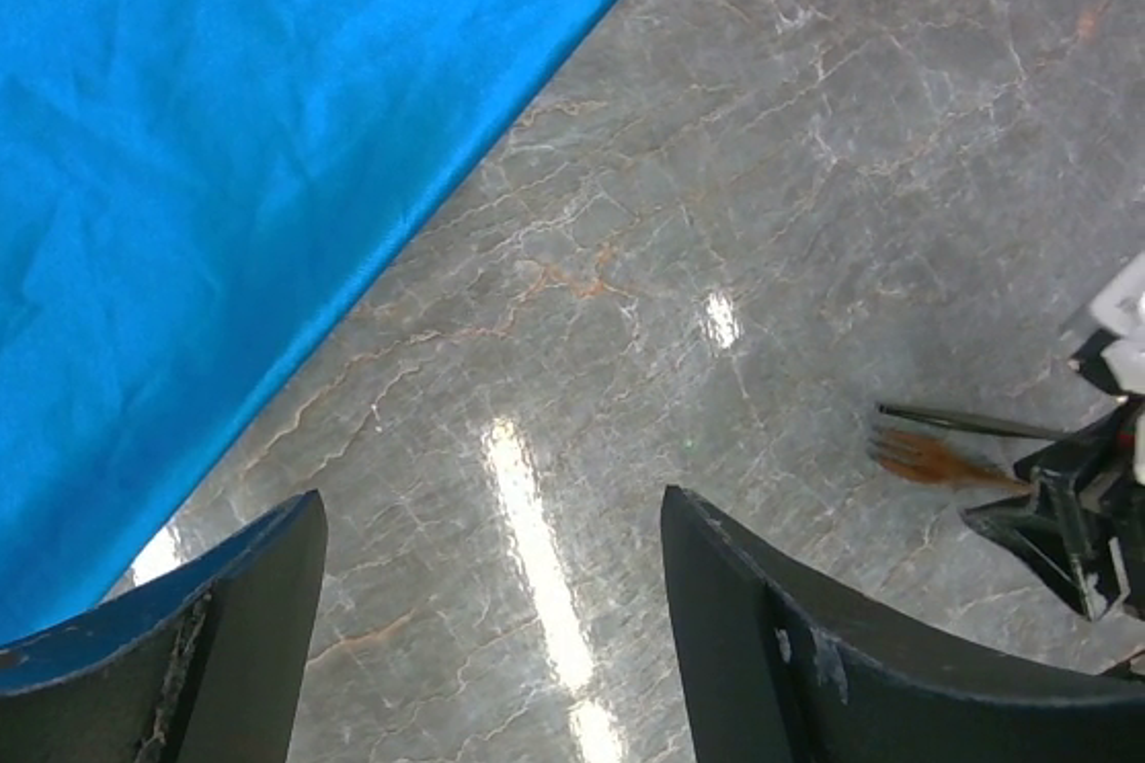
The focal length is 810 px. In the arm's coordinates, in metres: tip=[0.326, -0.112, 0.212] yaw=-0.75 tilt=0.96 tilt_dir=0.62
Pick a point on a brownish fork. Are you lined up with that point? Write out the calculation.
Brownish fork: pixel (920, 458)
Spot straight below the gripper: (366, 479)
Gap right in the image ≈ 0.294 m
Gap up in the image ≈ 0.007 m
Image right, in the arm's axes = (cos(yaw), sin(yaw)) = (cos(-0.75), sin(-0.75)) = (0.732, -0.682)
Image up, in the arm's axes = (-sin(yaw), cos(yaw)) = (0.682, 0.732)
Move = gap right * image right + gap up * image up = 0.294 * (0.732, -0.682) + 0.007 * (0.682, 0.732) = (0.220, -0.195) m
Target = tip + move = (0.326, -0.112) + (0.220, -0.195) = (0.546, -0.307) m
Distance to move = sqrt(0.220^2 + (-0.195)^2) = 0.294 m
Lined up (within 0.02 m)? 0.294 >= 0.02, so no
